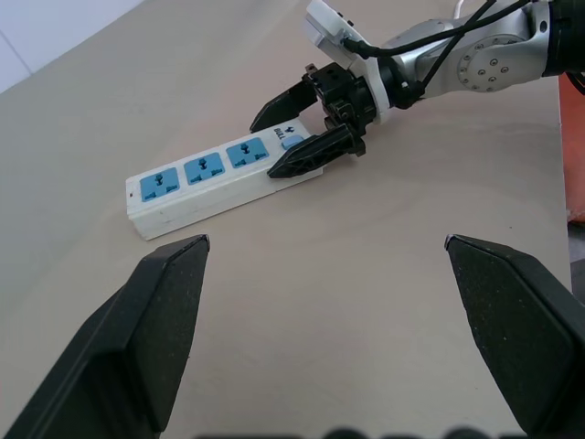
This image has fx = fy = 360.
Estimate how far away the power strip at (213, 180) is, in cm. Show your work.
Real span: about 13.4 cm
Edge pixels: (127, 213), (280, 156)
Apparent span = sqrt((280 - 127)^2 + (213 - 156)^2) = 163 px
Distance from the camera = focal length * real span / apparent span = 360 * 13.4 / 163 = 29.6 cm
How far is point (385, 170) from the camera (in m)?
0.333
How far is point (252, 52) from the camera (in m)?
0.502
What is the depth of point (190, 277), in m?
0.087
